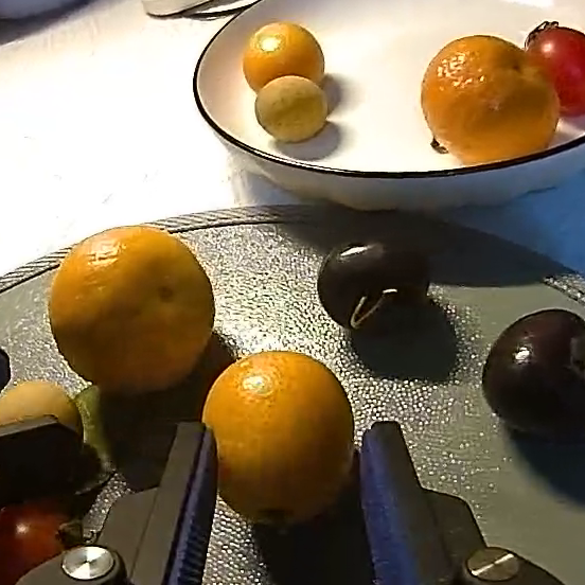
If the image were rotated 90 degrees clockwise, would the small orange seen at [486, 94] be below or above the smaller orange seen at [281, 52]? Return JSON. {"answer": "below"}
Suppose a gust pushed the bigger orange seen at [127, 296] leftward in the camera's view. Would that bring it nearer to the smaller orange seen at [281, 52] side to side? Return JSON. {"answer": "no"}
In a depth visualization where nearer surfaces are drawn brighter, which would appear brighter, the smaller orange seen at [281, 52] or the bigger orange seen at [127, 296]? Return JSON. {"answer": "the bigger orange"}
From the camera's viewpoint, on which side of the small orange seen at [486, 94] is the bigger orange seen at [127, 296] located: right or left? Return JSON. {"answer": "left"}
